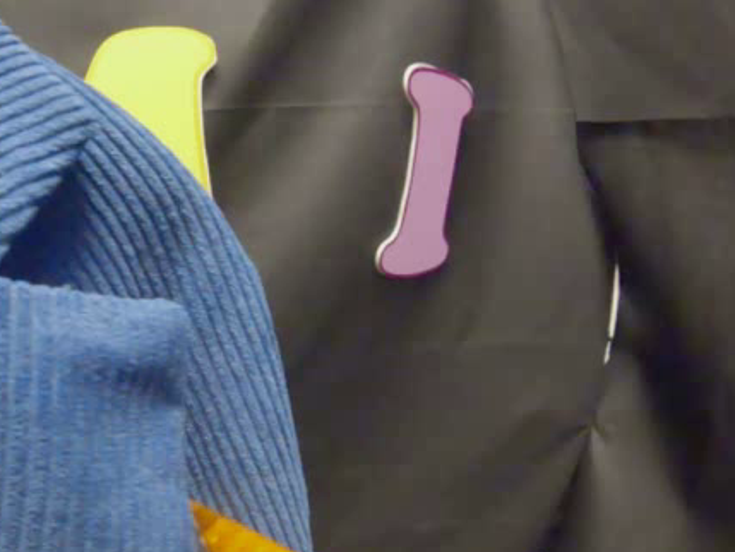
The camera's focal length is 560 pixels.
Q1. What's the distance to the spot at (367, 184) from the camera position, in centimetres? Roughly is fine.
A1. 66 centimetres.

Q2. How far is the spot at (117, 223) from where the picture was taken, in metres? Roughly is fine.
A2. 0.10 metres.

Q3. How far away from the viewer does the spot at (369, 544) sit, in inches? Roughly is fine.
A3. 32 inches.

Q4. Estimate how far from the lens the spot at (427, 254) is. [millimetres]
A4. 741 millimetres.

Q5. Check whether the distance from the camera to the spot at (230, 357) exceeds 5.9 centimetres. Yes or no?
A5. Yes.

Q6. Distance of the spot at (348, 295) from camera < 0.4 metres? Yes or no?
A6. No.

